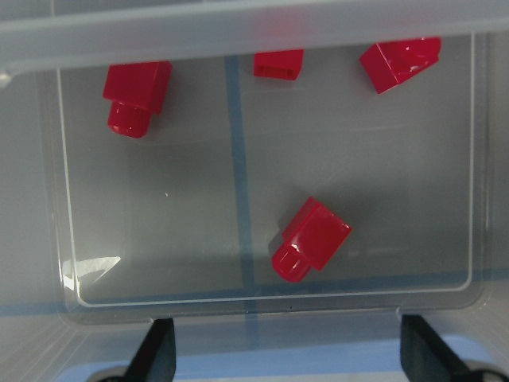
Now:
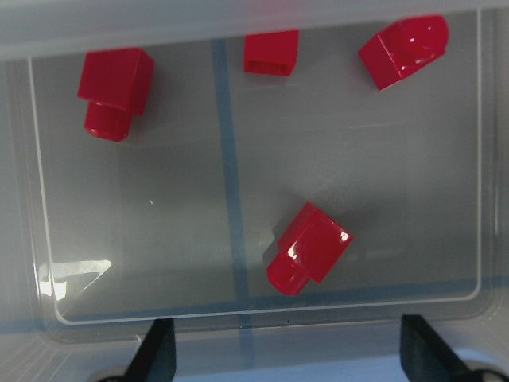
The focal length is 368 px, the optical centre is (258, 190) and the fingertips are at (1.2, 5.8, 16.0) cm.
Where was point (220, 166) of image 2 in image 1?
[230, 162]
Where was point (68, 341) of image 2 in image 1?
[87, 322]
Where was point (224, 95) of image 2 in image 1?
[235, 97]
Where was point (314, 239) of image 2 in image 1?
[316, 230]
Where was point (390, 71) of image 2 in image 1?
[387, 76]
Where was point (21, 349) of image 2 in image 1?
[44, 329]
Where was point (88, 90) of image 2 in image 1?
[112, 91]
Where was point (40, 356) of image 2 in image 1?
[61, 336]
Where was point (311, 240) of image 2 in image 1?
[313, 230]
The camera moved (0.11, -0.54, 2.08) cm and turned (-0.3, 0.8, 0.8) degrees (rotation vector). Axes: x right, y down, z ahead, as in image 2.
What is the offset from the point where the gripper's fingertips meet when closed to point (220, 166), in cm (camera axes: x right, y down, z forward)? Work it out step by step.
Same point in image 1: (230, 162)
Lens distortion: small
Corrected for the turn = (230, 162) rotated by (0.3, -0.8, -0.8) degrees = (224, 160)
Shift in y = 160 − 166 = -6 px, too small to triangulate
Estimated depth ≈ 25.6 cm
Right of the camera = (x − centre x) × depth ÷ focal length = (220 − 258) × 25.6 ÷ 368 = -2.6 cm
Down from the camera = (y − centre y) × depth ÷ focal length = (166 − 190) × 25.6 ÷ 368 = -1.7 cm
From the fingertips = (right, down, depth) − fingertips = (-2.6, -1.7, 25.6) − (1.2, 5.8, 16.0) = (-3.8, -7.5, 9.6) cm
Would closing now pinch that exact spot? no
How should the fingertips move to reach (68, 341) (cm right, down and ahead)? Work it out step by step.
Same point in image 1: (87, 322)
Lens distortion: small
Corrected for the turn = (87, 322) rotated by (0.3, -0.8, -0.8) degrees = (83, 323)
Shift in y = 323 − 341 = -18 px
Pixels from centre = 323 − 190 = 133 px
Depth = (focal length × move down − pixels from centre × move ahead) ÷ shift = (368 × (-0.54) − 133 × 2.08) ÷ (-18) = (-198.72 − 276.64) ÷ (-18) = -475.36 ÷ (-18) = 26.4 cm
Right of the camera = (x − centre x) × depth ÷ focal length = (68 − 258) × 26.4 ÷ 368 = -13.6 cm
Down from the camera = (y − centre y) × depth ÷ focal length = (341 − 190) × 26.4 ÷ 368 = 10.8 cm
From the fingertips = (right, down, depth) − fingertips = (-13.6, 10.8, 26.4) − (1.2, 5.8, 16.0) = (-14.8, 5.0, 10.4) cm
Would closing now pinch that exact spot? no
